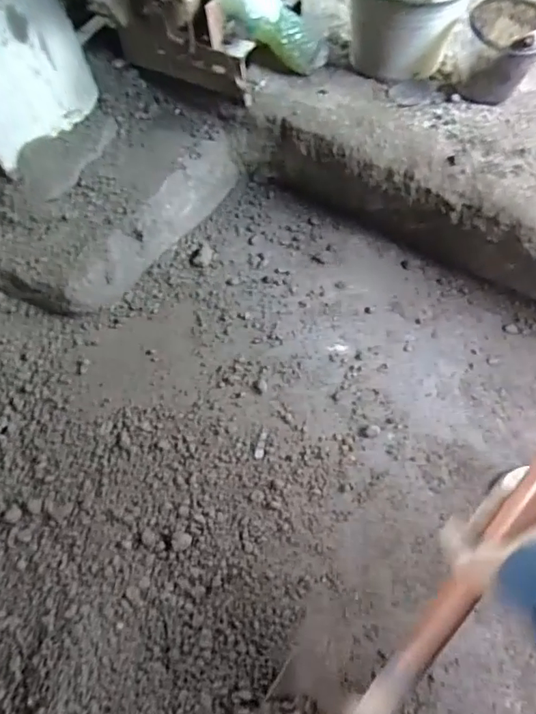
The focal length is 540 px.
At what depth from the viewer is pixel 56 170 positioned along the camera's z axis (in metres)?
1.012

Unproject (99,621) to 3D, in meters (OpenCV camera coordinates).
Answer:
(-0.250, 0.389, 0.803)

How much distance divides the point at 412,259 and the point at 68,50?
0.783 metres

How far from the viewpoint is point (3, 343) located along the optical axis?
1.006 meters

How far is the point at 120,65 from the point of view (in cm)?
107.9

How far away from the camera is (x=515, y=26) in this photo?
3.202 feet

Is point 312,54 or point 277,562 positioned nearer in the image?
point 277,562

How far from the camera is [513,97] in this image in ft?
3.358

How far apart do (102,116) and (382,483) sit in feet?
2.940

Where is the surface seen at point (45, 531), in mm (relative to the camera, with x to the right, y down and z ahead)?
(-369, 288, 887)

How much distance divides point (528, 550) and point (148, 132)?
995mm

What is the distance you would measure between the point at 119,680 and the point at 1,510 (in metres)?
0.338

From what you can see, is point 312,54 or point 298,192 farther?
point 298,192

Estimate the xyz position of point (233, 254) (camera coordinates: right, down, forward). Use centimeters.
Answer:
(-7.4, -21.5, 111.7)

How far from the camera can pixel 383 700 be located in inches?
26.50

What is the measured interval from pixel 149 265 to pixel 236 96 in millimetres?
376

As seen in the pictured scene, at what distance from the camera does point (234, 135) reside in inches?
42.41

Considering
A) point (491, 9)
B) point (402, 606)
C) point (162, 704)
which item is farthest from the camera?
point (491, 9)

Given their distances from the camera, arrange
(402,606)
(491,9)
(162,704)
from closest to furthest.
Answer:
(162,704)
(402,606)
(491,9)

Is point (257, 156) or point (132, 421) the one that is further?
point (257, 156)

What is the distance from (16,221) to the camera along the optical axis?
98.8 centimetres

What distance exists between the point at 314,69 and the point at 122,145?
16.29 inches

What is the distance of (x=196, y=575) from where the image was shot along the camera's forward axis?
0.865 metres
